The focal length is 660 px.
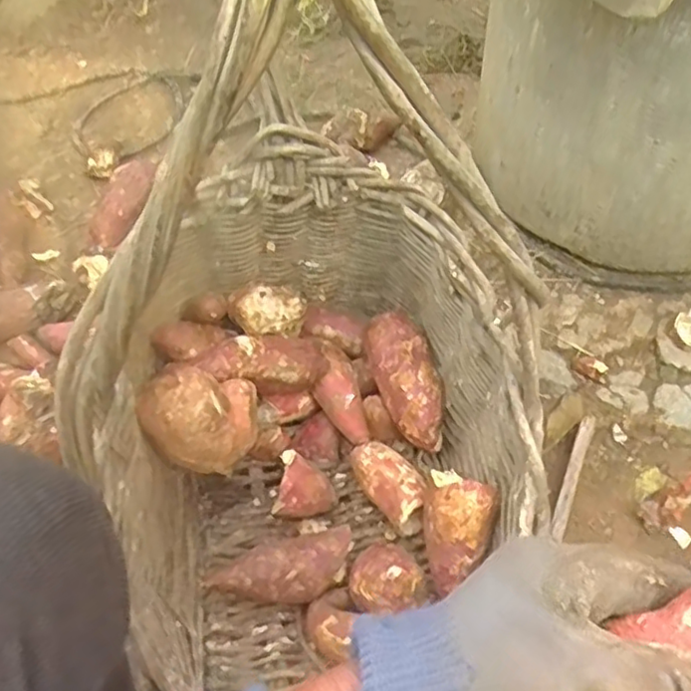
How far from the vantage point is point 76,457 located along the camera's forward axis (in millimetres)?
444

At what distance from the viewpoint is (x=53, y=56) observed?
123.7 cm

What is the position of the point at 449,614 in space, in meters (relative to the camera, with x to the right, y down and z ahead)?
(0.039, 0.102, 0.247)

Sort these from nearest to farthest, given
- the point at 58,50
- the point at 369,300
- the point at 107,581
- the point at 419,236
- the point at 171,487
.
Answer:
the point at 107,581 → the point at 419,236 → the point at 171,487 → the point at 369,300 → the point at 58,50

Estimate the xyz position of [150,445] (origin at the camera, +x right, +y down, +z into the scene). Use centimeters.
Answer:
(-19.4, 10.0, 65.5)

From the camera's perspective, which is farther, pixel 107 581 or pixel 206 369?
pixel 206 369

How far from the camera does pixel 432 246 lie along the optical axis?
1.974ft

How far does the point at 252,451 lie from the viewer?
2.269 feet

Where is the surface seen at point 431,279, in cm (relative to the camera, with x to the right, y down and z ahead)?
(8.3, -6.4, 63.3)

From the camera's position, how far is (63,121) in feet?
3.576

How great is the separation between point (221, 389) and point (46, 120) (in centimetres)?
71.7

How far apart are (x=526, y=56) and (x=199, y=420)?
52.5 centimetres

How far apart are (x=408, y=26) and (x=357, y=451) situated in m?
0.899

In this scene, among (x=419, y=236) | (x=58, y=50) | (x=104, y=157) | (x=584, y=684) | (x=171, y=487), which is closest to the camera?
(x=584, y=684)

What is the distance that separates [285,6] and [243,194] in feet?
1.048

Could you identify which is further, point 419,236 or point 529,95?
point 529,95

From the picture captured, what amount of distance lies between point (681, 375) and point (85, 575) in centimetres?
71.0

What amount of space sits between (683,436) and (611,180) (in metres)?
0.299

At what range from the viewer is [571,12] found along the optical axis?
641 millimetres

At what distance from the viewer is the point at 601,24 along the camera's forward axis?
0.625 metres

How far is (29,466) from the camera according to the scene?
27.6 cm

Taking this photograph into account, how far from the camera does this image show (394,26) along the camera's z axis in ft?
3.998

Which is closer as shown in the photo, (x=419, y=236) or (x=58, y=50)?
(x=419, y=236)
